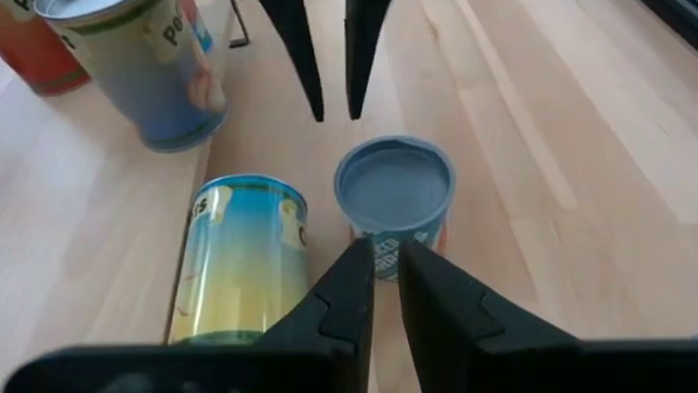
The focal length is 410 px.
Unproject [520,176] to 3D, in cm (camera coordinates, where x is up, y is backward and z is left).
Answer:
(1.3, -27.5, -11.8)

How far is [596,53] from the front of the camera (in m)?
0.338

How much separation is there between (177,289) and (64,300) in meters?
0.061

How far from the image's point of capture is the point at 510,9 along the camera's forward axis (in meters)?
0.395

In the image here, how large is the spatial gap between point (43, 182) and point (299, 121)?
0.187 metres

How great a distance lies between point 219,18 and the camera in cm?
37.2

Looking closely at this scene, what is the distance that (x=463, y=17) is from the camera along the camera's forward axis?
40.0 cm

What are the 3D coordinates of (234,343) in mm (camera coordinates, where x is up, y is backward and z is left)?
(-62, -174, 48)

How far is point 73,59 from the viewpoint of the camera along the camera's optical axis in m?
0.328

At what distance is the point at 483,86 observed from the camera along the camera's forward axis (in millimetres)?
335

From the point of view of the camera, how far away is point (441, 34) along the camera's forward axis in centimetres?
38.7

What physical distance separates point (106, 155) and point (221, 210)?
5.12 inches

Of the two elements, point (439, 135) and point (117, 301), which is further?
point (439, 135)

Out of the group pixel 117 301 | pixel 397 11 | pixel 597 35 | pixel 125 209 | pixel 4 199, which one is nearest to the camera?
pixel 117 301

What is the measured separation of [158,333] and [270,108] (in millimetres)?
219

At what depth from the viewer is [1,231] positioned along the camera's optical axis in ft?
0.833

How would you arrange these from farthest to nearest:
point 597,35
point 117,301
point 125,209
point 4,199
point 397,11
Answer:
1. point 397,11
2. point 597,35
3. point 4,199
4. point 125,209
5. point 117,301

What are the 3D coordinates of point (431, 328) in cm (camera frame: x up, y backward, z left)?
(-2.5, -7.8, -1.6)

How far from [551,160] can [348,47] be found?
0.171 metres

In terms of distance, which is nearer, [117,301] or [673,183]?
[117,301]

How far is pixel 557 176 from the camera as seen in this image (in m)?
0.271

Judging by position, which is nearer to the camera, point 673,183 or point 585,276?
point 585,276

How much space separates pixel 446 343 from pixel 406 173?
0.532 feet
